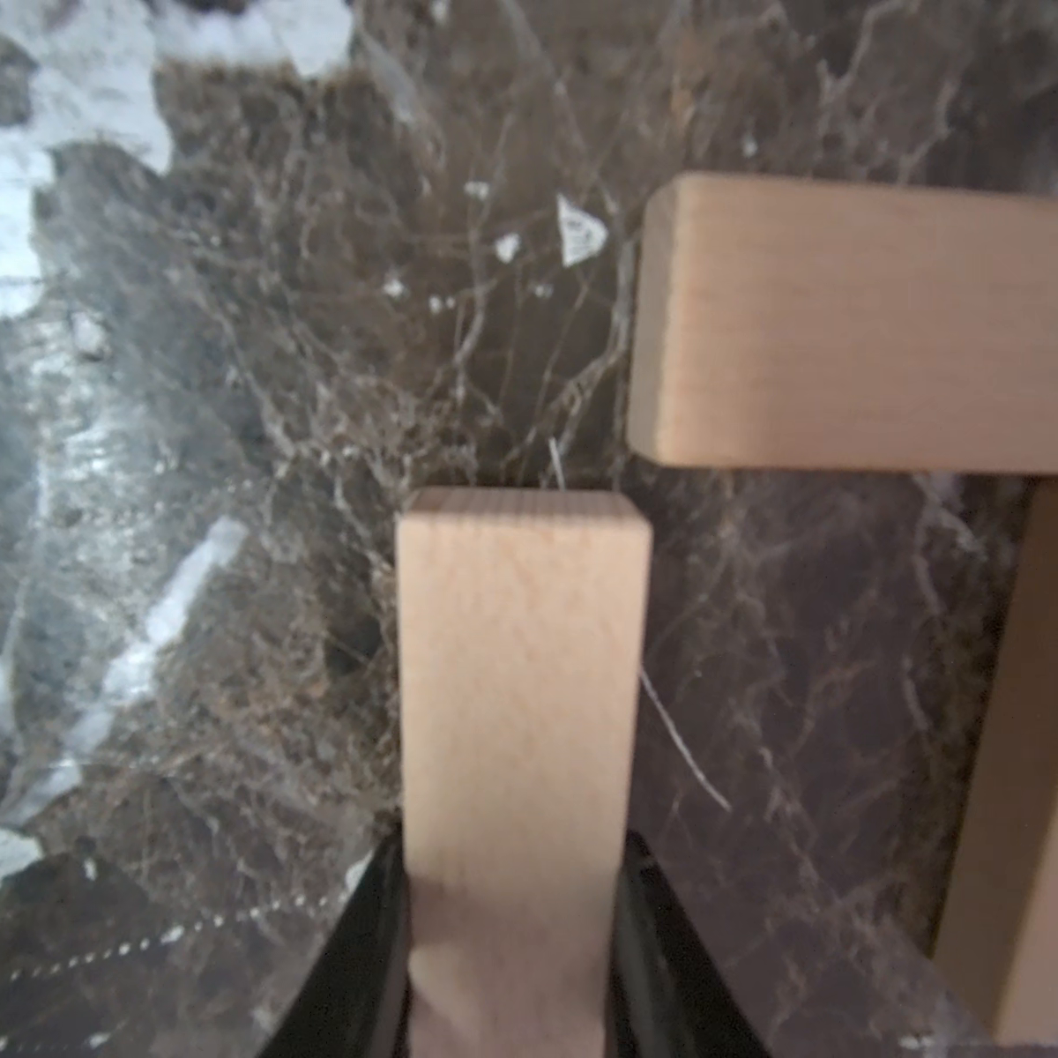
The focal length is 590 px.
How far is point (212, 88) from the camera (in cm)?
6.8
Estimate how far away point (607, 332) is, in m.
0.079
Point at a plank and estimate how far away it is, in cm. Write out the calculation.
Position in the image: (504, 945)
Endpoints: (402, 773), (629, 773)
Size in pixels = 629 - 402 = 227 px
Actual size ≈ 2.9 cm
Distance from the camera = focal length · actual size / size in pixels = 590 · 2.9 / 227 = 7.5 cm
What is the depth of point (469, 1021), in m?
0.086
